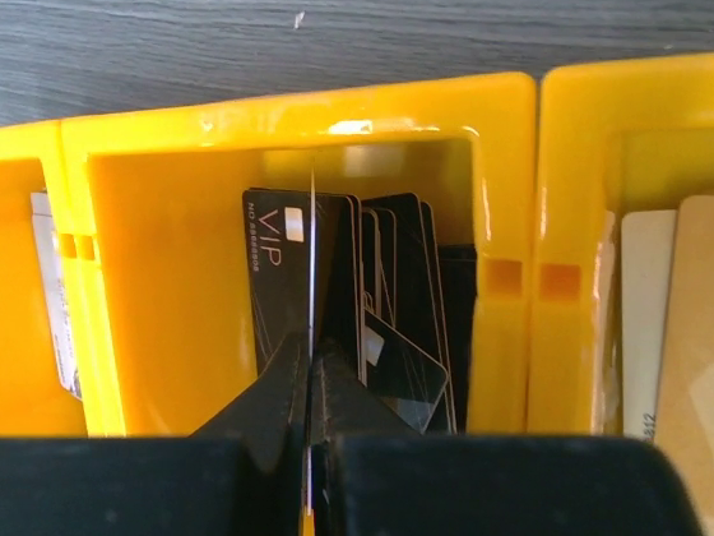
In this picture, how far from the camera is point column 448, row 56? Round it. 17 centimeters
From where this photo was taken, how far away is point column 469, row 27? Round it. 17 centimeters
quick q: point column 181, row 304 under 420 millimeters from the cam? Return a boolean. true
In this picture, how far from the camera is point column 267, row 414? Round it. 9 centimeters
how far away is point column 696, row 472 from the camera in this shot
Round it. 15 centimeters
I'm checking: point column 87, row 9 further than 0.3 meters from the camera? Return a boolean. false
